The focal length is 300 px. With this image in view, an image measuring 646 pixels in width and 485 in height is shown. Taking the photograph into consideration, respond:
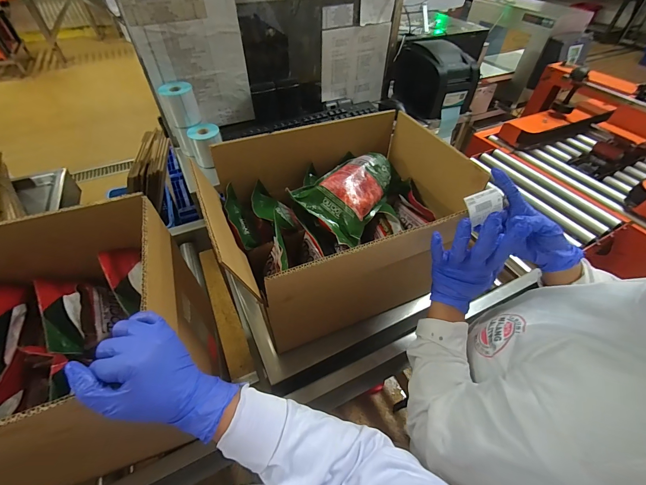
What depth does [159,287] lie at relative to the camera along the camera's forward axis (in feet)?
1.232

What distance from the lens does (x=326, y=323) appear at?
0.658 meters

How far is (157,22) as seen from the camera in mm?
596

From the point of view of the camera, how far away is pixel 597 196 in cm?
99.4

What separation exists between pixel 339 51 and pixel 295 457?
891mm

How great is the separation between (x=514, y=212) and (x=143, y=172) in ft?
5.144

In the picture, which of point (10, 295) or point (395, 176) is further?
point (395, 176)

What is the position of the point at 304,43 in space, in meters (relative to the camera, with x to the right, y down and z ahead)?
(-0.060, -0.650, 0.972)

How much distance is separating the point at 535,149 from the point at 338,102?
2.726 ft

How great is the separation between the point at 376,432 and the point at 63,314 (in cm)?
45.8

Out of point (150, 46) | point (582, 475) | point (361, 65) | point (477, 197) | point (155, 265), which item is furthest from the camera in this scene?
point (361, 65)

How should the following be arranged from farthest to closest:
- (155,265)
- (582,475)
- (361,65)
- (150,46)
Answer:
(361,65) → (150,46) → (155,265) → (582,475)

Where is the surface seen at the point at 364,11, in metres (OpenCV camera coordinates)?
(0.106, -0.593, 0.764)

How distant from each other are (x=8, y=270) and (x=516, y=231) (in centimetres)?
71.0

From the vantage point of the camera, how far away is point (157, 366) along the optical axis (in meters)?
0.274

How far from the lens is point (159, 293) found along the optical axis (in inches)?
14.46

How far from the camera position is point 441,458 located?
1.162 feet

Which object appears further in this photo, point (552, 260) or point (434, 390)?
point (552, 260)

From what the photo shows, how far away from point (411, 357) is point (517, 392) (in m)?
0.173

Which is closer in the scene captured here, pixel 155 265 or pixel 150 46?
pixel 155 265

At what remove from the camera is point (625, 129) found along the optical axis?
103.4cm

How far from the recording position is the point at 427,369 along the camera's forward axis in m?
0.424

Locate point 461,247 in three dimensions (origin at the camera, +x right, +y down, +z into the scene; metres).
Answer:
(0.180, 0.007, 0.387)
